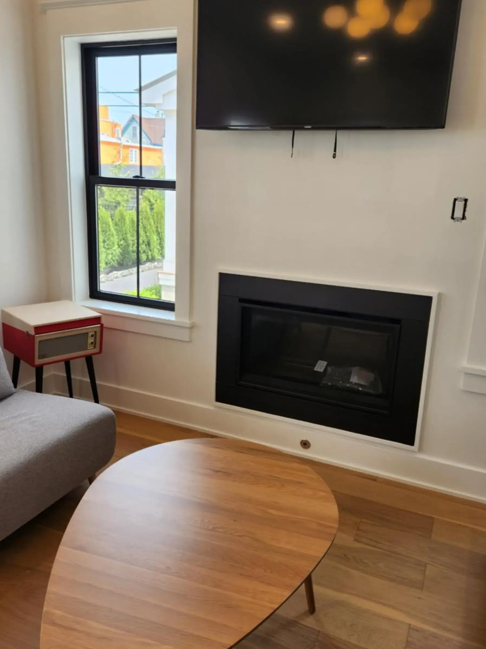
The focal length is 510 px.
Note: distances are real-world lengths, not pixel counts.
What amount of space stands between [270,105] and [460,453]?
1.83 meters

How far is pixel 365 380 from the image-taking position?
8.40 ft

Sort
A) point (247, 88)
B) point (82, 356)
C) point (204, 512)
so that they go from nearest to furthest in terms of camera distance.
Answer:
1. point (204, 512)
2. point (247, 88)
3. point (82, 356)

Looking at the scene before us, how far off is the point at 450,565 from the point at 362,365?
94cm

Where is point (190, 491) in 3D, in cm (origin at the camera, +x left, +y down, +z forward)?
(17, 54, 167)

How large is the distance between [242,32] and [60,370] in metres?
2.25

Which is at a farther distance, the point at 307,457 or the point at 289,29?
the point at 307,457

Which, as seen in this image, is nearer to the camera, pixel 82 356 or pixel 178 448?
pixel 178 448

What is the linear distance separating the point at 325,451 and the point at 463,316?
0.97 m

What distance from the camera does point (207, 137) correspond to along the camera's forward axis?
2.54m

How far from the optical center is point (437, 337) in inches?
90.8

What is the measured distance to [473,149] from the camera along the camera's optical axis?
2082 millimetres

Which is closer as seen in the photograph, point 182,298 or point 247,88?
point 247,88

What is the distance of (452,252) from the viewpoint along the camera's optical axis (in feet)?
7.23

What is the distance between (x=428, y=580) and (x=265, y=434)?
3.58 ft

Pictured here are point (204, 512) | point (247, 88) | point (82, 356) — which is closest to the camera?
point (204, 512)

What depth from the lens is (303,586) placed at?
6.07ft

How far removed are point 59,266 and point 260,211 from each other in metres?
1.36

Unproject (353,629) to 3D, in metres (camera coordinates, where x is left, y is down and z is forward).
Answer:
(-0.36, 1.00, 1.69)

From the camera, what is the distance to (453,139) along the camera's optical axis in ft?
6.90

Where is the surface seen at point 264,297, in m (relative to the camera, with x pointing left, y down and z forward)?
(-0.11, -0.14, 2.60)

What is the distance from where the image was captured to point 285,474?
180 cm

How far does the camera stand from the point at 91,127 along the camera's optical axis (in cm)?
297
